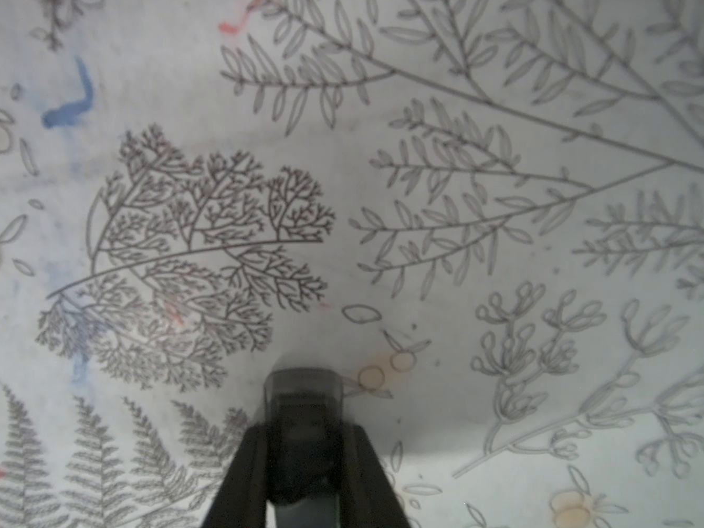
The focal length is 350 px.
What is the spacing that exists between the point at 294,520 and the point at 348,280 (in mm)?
55

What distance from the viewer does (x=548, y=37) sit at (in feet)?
0.234

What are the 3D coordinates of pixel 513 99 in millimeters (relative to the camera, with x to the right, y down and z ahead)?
(32, -31, 74)

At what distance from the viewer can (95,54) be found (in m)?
0.060

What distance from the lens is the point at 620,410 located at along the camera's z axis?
0.108 metres

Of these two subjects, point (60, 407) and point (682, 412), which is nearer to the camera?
point (60, 407)

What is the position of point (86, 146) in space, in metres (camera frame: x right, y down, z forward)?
(-0.055, -0.023, 0.065)

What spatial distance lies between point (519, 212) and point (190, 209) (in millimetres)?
73

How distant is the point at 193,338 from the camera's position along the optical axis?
0.083 metres

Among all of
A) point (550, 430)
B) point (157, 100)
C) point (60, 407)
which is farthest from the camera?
point (550, 430)

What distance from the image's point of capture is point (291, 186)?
0.074 metres

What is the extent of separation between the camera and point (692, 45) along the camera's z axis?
76 mm

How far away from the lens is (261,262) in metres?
0.079

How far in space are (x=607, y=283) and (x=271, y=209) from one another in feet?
0.264

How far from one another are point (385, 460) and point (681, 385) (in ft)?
0.261

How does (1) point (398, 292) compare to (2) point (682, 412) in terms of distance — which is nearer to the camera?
(1) point (398, 292)

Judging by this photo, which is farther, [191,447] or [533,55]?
[191,447]

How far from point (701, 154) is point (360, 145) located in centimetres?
7.2

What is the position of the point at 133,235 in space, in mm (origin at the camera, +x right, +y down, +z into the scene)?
(-49, -6, 72)

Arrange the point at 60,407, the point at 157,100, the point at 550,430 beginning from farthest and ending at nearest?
1. the point at 550,430
2. the point at 60,407
3. the point at 157,100

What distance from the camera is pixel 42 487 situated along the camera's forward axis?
93 mm

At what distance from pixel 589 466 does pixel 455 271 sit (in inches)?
2.88

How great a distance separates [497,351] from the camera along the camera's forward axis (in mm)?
96
